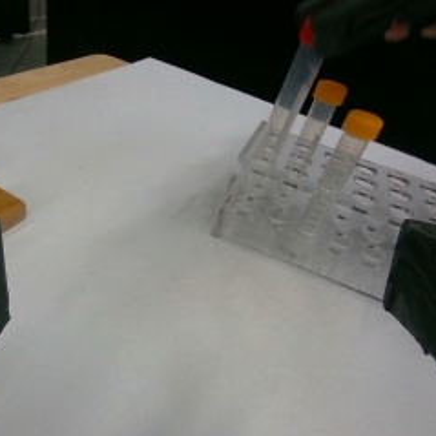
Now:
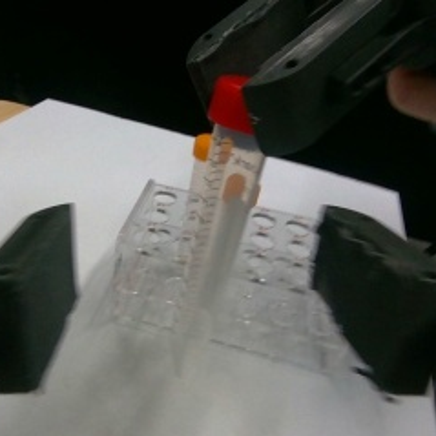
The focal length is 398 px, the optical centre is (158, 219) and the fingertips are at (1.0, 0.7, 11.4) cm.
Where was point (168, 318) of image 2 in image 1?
[266, 240]
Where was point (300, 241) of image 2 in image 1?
[400, 190]
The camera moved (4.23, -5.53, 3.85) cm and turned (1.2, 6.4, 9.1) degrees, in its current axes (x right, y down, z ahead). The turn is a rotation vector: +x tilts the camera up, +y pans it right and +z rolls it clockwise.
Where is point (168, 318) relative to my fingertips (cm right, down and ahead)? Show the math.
In image 1: (266, 240)
Lens distortion: small
With the camera's turn undone = (266, 240) rotated by (-1.2, -6.4, -9.1) degrees = (222, 234)
Parallax in y = 234 - 318 = -84 px
Pixels from centre = 234 - 219 = 15 px
Depth = (focal length · move down - pixels from centre · move ahead) / parallax = (398 · (-5.53) - 15 · 3.85) / (-84) = (-2200.94 - 57.75) / (-84) = -2258.69 / (-84) = 26.9 cm
Right of the camera = (x - centre x) · depth / focal length = (168 - 158) · 26.9 / 398 = 0.7 cm
Down from the camera = (y - centre y) · depth / focal length = (318 - 219) · 26.9 / 398 = 6.7 cm
Offset = (right, down, depth) - fingertips = (0.7, 6.7, 26.9) - (1.0, 0.7, 11.4) = (-0.3, 6.0, 15.5) cm
Between the fingers? no
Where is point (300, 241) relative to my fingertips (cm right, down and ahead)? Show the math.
In image 1: (400, 190)
Lens distortion: small
With the camera's turn undone = (400, 190) rotated by (-1.2, -6.4, -9.1) degrees = (336, 168)
Parallax in y = 168 - 241 = -73 px
Pixels from centre = 168 - 219 = -51 px
Depth = (focal length · move down - pixels from centre · move ahead) / parallax = (398 · (-5.53) - (-51) · 3.85) / (-73) = (-2200.94 - (-196.35)) / (-73) = -2004.59 / (-73) = 27.5 cm
Right of the camera = (x - centre x) · depth / focal length = (300 - 158) · 27.5 / 398 = 9.8 cm
Down from the camera = (y - centre y) · depth / focal length = (241 - 219) · 27.5 / 398 = 1.5 cm
Offset = (right, down, depth) - fingertips = (9.8, 1.5, 27.5) - (1.0, 0.7, 11.4) = (8.8, 0.8, 16.1) cm
Between the fingers? no
